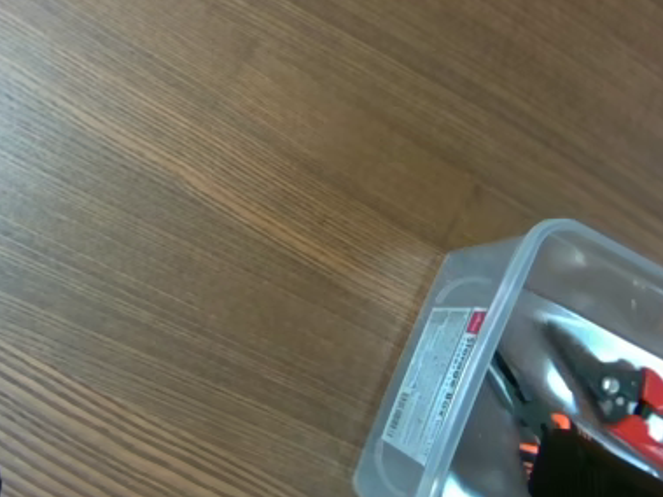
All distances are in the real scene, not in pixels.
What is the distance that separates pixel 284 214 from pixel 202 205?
0.160ft

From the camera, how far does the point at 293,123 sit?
1.126ft

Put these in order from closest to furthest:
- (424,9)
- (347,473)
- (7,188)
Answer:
1. (7,188)
2. (347,473)
3. (424,9)

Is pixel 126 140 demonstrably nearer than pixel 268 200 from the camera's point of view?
Yes

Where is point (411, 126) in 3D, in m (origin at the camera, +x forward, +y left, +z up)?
(0.367, -0.050, 0.077)

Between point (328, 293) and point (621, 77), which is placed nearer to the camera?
point (328, 293)

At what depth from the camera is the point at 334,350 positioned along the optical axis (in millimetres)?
343

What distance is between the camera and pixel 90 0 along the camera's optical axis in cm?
31.0

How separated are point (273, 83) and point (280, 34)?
3.1 centimetres

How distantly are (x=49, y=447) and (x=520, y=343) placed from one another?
0.955 feet

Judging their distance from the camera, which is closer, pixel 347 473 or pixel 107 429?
pixel 107 429

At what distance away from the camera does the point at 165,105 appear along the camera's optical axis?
319mm

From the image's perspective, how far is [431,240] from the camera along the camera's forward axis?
367mm

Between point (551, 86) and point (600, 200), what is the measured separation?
84mm

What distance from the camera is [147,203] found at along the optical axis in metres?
0.31

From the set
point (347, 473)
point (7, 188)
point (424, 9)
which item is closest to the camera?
point (7, 188)

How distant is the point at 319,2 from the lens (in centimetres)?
35.3

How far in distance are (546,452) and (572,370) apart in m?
0.32

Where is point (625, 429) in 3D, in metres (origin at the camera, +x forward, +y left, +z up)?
(0.392, -0.191, -0.119)

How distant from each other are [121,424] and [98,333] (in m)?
0.05

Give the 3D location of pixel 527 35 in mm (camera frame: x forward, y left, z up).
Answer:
(399, -130, 143)

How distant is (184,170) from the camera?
32.0 cm

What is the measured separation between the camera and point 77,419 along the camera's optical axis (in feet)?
0.97
